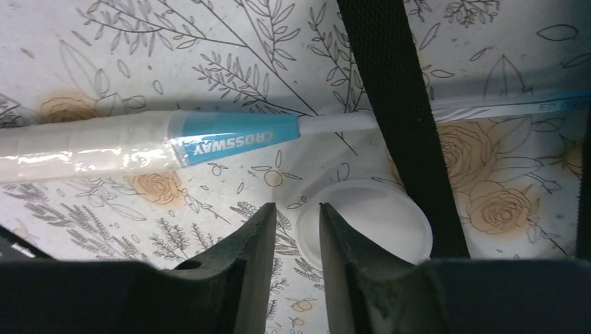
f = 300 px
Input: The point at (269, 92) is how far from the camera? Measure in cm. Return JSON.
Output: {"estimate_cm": 12.4}
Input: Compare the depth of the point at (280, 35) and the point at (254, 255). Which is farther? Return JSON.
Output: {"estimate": "point at (280, 35)"}
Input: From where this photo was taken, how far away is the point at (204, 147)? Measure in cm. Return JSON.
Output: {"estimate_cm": 11.7}
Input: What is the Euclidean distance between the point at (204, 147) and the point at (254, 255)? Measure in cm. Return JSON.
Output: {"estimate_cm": 5.3}
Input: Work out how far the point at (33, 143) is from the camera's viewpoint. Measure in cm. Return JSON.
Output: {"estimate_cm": 12.7}
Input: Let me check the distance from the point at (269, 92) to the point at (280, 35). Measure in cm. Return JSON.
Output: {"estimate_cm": 2.3}
